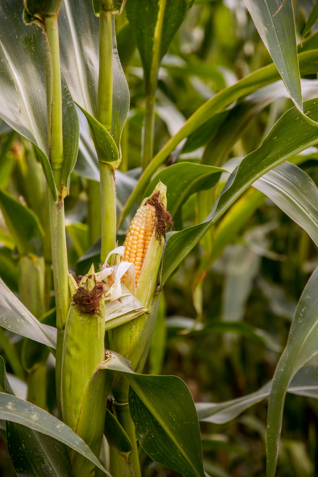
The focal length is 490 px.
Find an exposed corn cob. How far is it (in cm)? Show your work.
Position in the image: (146, 285)
Endpoints: (123, 399), (159, 182)
Size in pixels = sqrt((159 - 123)^2 + (399 - 182)^2) = 220 px
Actual size ≈ 27.0 cm
Depth = focal length * actual size / size in pixels = 490 * 27.0 / 220 = 60.1 cm
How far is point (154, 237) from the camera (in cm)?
59.9
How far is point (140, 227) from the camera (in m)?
0.607
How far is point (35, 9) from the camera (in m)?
0.513
